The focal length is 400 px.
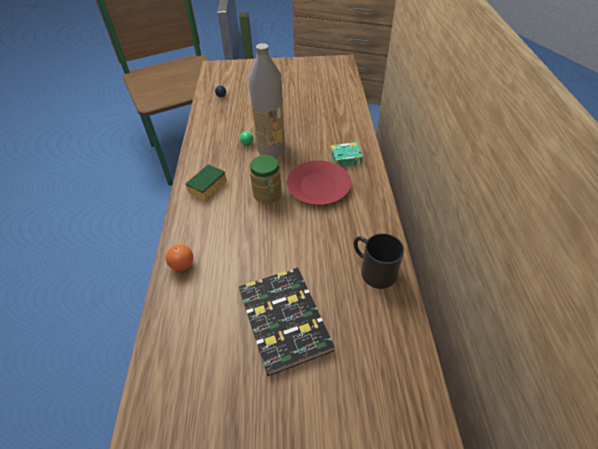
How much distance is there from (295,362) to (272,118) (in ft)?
2.123

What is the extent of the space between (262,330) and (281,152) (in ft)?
1.912

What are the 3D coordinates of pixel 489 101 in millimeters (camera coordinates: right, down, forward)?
(389, -251, 823)

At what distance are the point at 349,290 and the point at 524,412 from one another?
39.3 cm

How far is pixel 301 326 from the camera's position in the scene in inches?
31.93

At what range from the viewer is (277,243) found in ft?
3.210

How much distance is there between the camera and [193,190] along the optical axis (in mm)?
1073

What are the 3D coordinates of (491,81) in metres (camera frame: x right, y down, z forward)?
(0.387, -0.287, 0.812)

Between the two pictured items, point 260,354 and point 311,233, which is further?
point 311,233

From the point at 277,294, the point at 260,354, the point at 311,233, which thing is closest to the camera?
the point at 260,354

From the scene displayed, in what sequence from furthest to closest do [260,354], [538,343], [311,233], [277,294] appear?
[311,233] → [277,294] → [260,354] → [538,343]

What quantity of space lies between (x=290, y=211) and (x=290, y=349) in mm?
383

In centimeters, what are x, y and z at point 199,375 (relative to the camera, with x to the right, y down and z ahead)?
(-19.0, 28.9, 77.0)

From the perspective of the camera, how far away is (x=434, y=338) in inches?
48.04

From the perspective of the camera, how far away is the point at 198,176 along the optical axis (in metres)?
1.094

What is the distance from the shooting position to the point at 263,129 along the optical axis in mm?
1126

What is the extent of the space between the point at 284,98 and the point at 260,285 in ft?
2.555

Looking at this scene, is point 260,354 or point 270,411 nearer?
point 270,411

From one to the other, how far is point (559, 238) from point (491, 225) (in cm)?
21.6

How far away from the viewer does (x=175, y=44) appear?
6.784ft

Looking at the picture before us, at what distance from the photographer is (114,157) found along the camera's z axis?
233.1 centimetres

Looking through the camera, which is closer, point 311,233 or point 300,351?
point 300,351

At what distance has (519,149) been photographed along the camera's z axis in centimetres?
72.0
